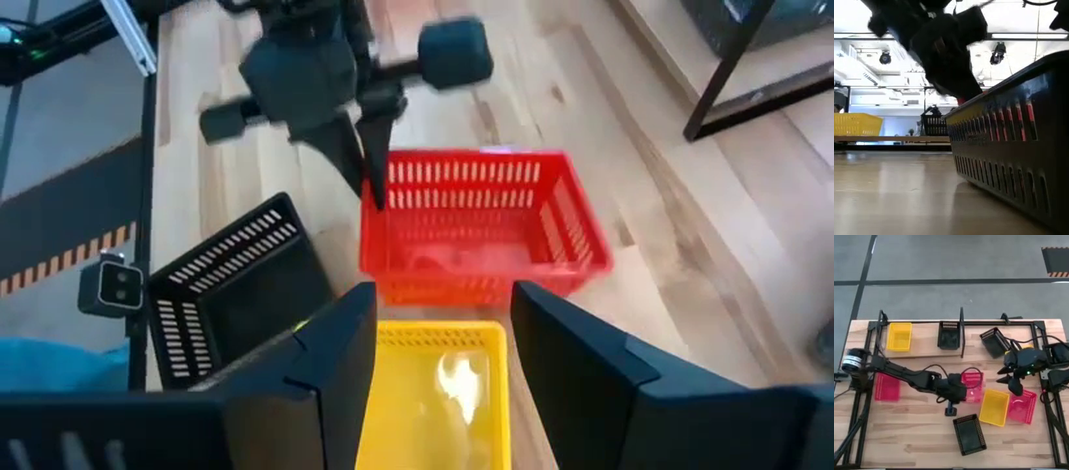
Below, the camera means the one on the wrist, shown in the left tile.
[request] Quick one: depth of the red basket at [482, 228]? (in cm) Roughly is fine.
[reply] 35 cm
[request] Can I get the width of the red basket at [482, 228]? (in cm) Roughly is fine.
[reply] 15 cm
